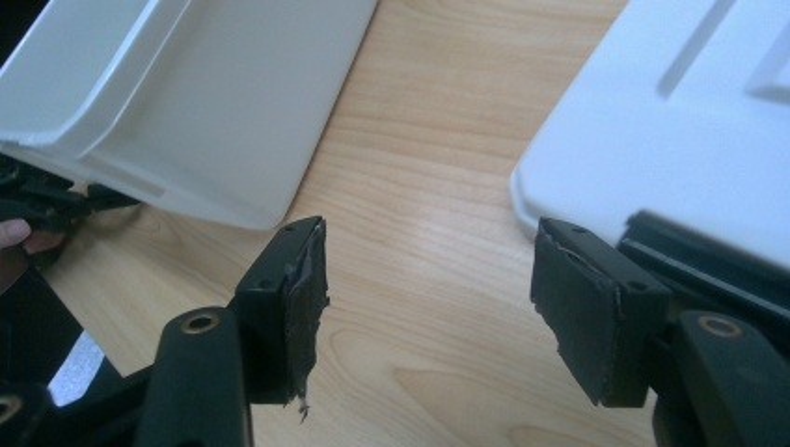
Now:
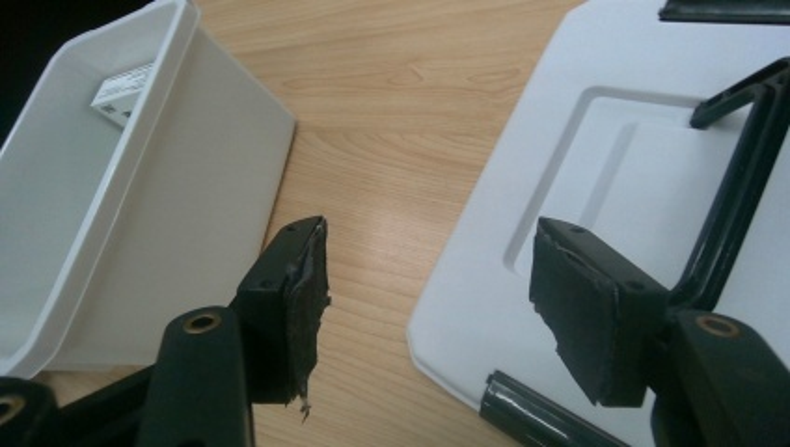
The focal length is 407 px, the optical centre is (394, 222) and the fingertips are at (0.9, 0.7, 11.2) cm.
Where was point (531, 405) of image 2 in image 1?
[687, 245]
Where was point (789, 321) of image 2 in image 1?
out of view
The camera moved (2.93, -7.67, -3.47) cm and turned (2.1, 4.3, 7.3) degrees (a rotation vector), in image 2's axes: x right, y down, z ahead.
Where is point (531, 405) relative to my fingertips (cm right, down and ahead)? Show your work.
Match in image 1: (687, 245)
Lens distortion: small
Without the rotation = (687, 245) rotated by (-2.1, -4.3, -7.3) degrees = (645, 225)
Shift in y = 225 - 405 = -180 px
Pixels from centre = 225 - 222 = 3 px
Depth = (focal length * move down - pixels from centre * move ahead) / shift = (407 * (-7.67) - 3 * (-3.47)) / (-180) = (-3121.69 - (-10.41)) / (-180) = -3111.28 / (-180) = 17.3 cm
Right of the camera = (x - centre x) * depth / focal length = (531 - 394) * 17.3 / 407 = 5.8 cm
Down from the camera = (y - centre y) * depth / focal length = (405 - 222) * 17.3 / 407 = 7.8 cm
From the fingertips = (right, down, depth) - fingertips = (5.8, 7.8, 17.3) - (0.9, 0.7, 11.2) = (4.9, 7.1, 6.1) cm
Is that point where the fingertips would close? no
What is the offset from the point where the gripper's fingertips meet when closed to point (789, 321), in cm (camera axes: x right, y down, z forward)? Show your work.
Match in image 1: out of view, so can't triangulate
Depth: about 16.2 cm
Right of the camera: about 15.9 cm
Down from the camera: about 4.0 cm
From the fingertips = (right, down, depth) - fingertips = (15.9, 4.0, 16.2) - (0.9, 0.7, 11.2) = (15.0, 3.3, 5.0) cm
Is that point where the fingertips would close? no
